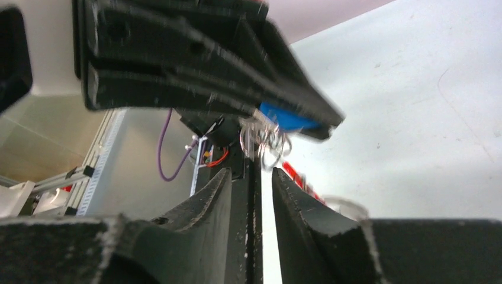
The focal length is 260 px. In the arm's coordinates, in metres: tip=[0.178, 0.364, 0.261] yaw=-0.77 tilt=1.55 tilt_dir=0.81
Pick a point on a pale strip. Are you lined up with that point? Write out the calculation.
Pale strip: at (344, 205)
Going straight down, the gripper lands at: (336, 263)
Error right in the picture ≈ 0.026 m
Error up in the picture ≈ 0.072 m
Picture right, in the arm's axes = (cos(yaw), sin(yaw)) = (cos(-0.77), sin(-0.77)) = (0.718, -0.696)
Picture up, in the arm's axes = (-sin(yaw), cos(yaw)) = (0.696, 0.718)
Move = error right * picture right + error up * picture up = 0.026 * (0.718, -0.696) + 0.072 * (0.696, 0.718) = (0.069, 0.034) m
Target = tip + move = (0.178, 0.364) + (0.069, 0.034) = (0.247, 0.398) m
Length of the move = sqrt(0.069^2 + 0.034^2) = 0.077 m
Lined up (within 0.02 m)? 0.077 >= 0.02, so no
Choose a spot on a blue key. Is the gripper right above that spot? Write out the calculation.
Blue key: at (284, 118)
Going straight down, the gripper lands at: (336, 263)
Error right in the picture ≈ 0.030 m (measured in the arm's xy plane; from this camera angle, the point appears left of the landing spot)
Error up in the picture ≈ 0.009 m
Picture right, in the arm's axes = (cos(yaw), sin(yaw)) = (cos(-0.77), sin(-0.77)) = (0.718, -0.696)
Picture up, in the arm's axes = (-sin(yaw), cos(yaw)) = (0.696, 0.718)
Move = error right * picture right + error up * picture up = 0.030 * (0.718, -0.696) + 0.009 * (0.696, 0.718) = (0.028, -0.014) m
Target = tip + move = (0.178, 0.364) + (0.028, -0.014) = (0.206, 0.350) m
Length of the move = sqrt(0.028^2 + (-0.014)^2) = 0.031 m
Lined up (within 0.02 m)? 0.031 >= 0.02, so no
